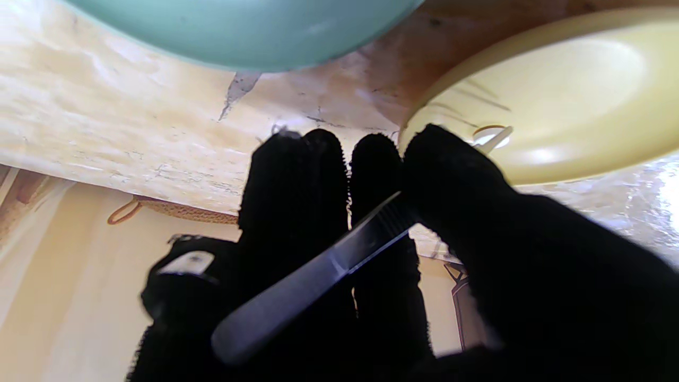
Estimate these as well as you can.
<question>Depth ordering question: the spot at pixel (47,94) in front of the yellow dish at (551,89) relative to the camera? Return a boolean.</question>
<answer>false</answer>
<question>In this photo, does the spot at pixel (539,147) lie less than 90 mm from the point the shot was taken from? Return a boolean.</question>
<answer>false</answer>
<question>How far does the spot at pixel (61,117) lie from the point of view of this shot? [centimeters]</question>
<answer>18 cm</answer>
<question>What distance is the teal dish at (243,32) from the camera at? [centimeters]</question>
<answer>8 cm</answer>
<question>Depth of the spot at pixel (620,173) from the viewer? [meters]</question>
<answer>0.17 m</answer>
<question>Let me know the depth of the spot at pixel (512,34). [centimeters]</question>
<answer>9 cm</answer>
